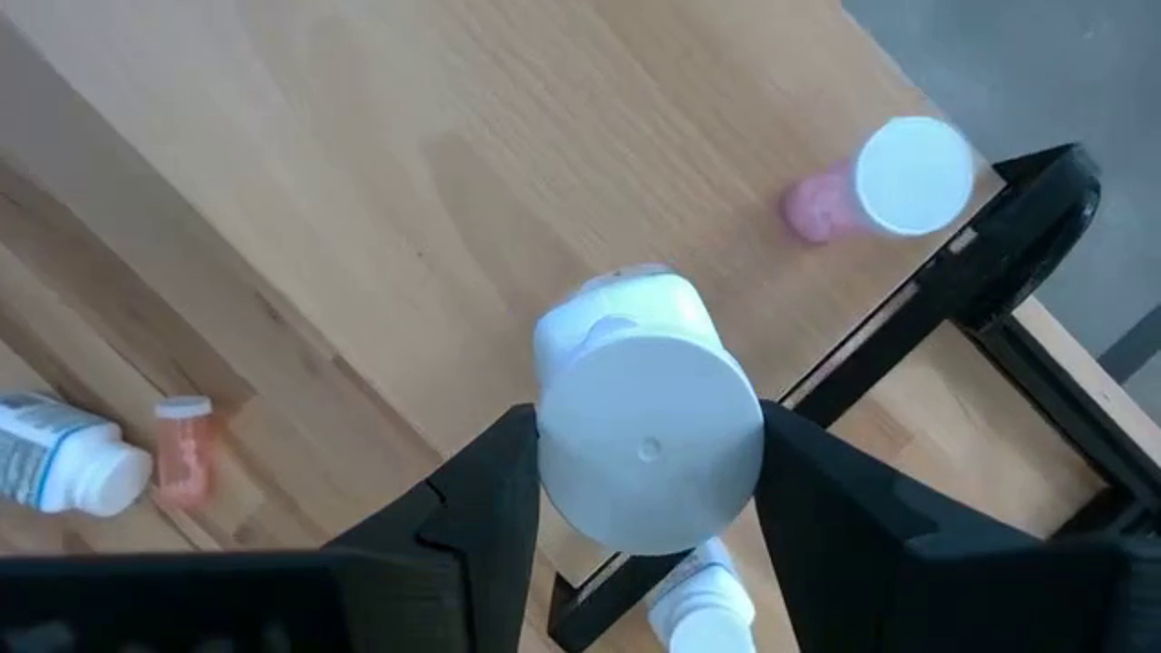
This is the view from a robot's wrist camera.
depth at the pink bottle near (886, 182) (inches): 5.1
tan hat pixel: Tan hat not found.
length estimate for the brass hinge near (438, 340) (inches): No brass hinge in this image.
